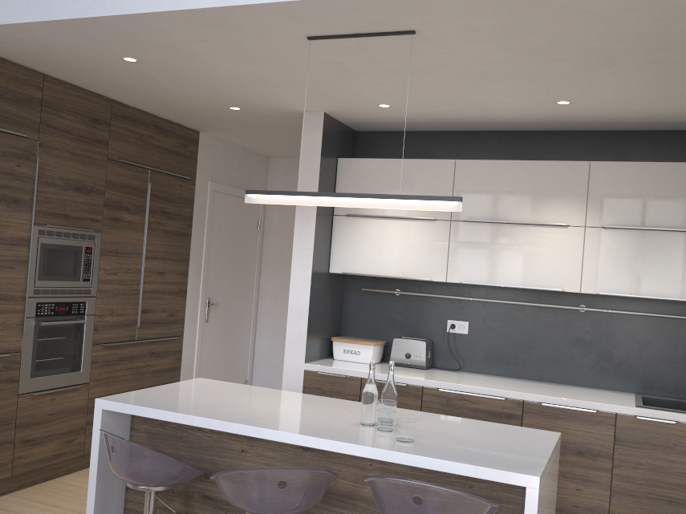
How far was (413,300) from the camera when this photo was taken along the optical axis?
5.00 metres

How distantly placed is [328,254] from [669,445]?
93.2 inches

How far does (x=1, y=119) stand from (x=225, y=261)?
256cm

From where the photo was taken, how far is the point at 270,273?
22.2ft

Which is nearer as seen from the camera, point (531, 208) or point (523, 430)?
point (523, 430)

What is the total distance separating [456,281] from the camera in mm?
4572

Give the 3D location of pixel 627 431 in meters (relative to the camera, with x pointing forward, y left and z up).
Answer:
(3.90, -1.56, -0.96)

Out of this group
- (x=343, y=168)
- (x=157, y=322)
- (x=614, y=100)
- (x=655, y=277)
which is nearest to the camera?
(x=614, y=100)

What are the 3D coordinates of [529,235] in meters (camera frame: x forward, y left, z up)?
(4.42, -1.15, 0.13)

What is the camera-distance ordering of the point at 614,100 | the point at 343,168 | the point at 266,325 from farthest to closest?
the point at 266,325 → the point at 343,168 → the point at 614,100

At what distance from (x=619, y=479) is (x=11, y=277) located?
3589mm

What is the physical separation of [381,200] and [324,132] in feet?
5.93

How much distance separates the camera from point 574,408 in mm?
3991

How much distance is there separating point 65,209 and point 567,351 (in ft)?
10.9

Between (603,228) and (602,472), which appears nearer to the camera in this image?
(602,472)

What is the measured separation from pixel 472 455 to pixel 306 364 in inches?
86.1

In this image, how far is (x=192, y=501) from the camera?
120 inches

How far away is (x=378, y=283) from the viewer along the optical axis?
5.10 m

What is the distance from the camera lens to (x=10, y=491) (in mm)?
4201

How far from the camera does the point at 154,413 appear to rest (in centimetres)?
290

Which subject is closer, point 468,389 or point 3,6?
point 3,6

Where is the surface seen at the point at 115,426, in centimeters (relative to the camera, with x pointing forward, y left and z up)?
(310, 99, -74)

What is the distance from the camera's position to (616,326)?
14.8ft
